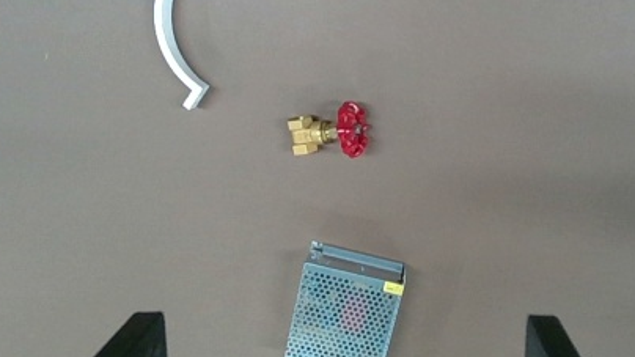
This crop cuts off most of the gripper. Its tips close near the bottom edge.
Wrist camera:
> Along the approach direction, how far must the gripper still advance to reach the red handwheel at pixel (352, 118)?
15.6 in
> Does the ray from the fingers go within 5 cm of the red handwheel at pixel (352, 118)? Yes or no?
yes
